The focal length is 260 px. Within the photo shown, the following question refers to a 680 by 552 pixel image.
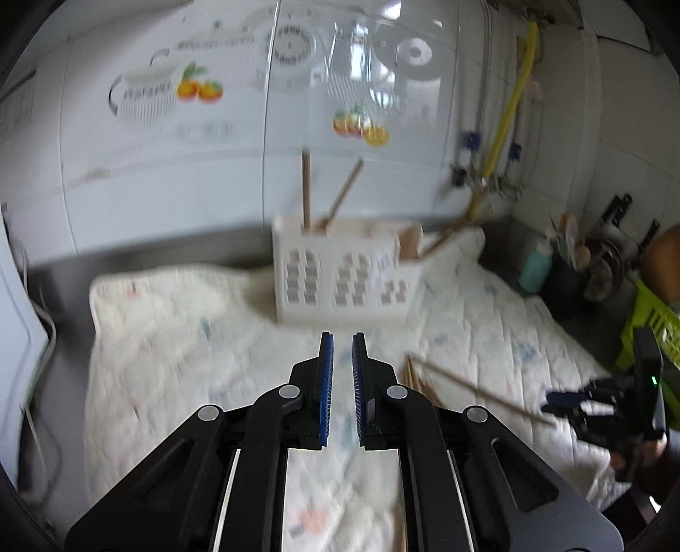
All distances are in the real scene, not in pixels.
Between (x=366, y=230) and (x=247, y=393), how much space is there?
0.256 m

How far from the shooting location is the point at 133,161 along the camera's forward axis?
24.4 cm

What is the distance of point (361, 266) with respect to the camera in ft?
1.028

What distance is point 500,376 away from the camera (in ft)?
0.977

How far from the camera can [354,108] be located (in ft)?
1.109

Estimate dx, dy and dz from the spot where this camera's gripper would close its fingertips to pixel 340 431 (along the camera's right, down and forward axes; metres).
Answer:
(-0.002, 0.122, 0.099)

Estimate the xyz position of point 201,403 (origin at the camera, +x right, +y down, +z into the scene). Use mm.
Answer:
(-153, 139, 229)

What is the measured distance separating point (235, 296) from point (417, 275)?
0.264m

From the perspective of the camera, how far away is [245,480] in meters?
0.043

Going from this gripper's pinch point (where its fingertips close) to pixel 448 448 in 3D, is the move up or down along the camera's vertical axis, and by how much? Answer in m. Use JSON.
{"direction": "down", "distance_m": 0.018}

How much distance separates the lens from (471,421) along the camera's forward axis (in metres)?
0.061

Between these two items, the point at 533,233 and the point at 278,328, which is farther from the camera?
the point at 533,233

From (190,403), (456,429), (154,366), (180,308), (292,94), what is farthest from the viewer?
(180,308)

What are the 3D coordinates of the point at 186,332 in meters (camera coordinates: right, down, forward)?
(-0.218, 0.081, 0.312)

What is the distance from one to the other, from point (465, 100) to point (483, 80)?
0.212 ft

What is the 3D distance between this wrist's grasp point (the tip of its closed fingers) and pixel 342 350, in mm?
207

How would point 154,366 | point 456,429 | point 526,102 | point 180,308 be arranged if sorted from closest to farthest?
point 456,429 < point 154,366 < point 180,308 < point 526,102

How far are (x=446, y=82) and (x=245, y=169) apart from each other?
0.388m

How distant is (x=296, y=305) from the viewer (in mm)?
336

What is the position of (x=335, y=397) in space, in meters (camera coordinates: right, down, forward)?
(-0.008, 0.135, 0.266)

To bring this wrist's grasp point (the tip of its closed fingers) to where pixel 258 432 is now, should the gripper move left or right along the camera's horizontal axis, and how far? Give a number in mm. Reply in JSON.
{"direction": "left", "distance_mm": 23}

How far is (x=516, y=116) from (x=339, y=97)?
421 millimetres

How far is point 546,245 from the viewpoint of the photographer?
18.86 inches

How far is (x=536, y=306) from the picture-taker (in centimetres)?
42.5

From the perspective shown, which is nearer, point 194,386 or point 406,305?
point 194,386

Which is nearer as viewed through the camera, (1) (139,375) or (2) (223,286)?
(1) (139,375)

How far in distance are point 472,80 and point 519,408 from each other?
1.891 feet
